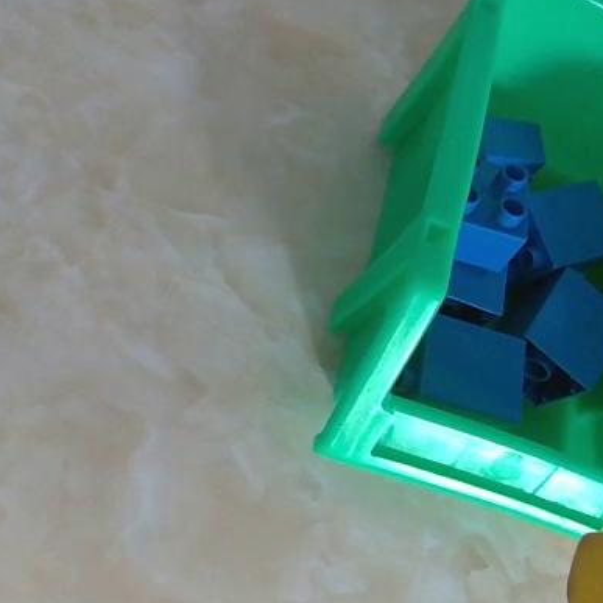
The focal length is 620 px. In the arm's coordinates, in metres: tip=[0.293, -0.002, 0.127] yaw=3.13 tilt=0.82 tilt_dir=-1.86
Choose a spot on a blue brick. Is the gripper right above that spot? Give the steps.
Blue brick: at (474, 363)
Going straight down, the gripper lands at: (164, 553)
Error right in the image ≈ 0.097 m
Error up in the image ≈ 0.062 m
Image right, in the arm's axes = (cos(yaw), sin(yaw)) = (cos(3.13), sin(3.13)) = (-1.000, 0.012)
Image up, in the arm's axes = (-sin(yaw), cos(yaw)) = (-0.012, -1.000)
Move = error right * image right + error up * image up = 0.097 * (-1.000, 0.012) + 0.062 * (-0.012, -1.000) = (-0.098, -0.061) m
Goal = tip + move = (0.293, -0.002) + (-0.098, -0.061) = (0.195, -0.063) m
Distance to move = sqrt((-0.098)^2 + (-0.061)^2) = 0.115 m
Lined up (within 0.02 m)? 0.115 >= 0.02, so no
